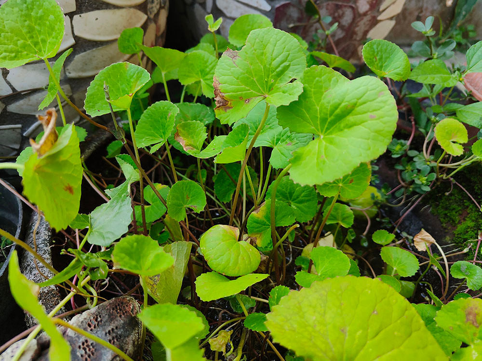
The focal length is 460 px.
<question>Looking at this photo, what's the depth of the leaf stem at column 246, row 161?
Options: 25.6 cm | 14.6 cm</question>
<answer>25.6 cm</answer>
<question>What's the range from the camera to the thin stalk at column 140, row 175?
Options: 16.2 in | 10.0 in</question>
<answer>10.0 in</answer>
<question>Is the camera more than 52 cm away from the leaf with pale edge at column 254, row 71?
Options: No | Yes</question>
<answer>No</answer>
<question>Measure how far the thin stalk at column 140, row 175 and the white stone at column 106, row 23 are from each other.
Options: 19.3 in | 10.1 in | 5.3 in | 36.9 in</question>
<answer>5.3 in</answer>
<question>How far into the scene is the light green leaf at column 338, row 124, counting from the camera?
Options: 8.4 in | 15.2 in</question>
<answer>8.4 in</answer>
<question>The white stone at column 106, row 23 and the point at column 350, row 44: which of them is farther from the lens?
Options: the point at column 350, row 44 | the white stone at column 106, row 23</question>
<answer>the point at column 350, row 44</answer>
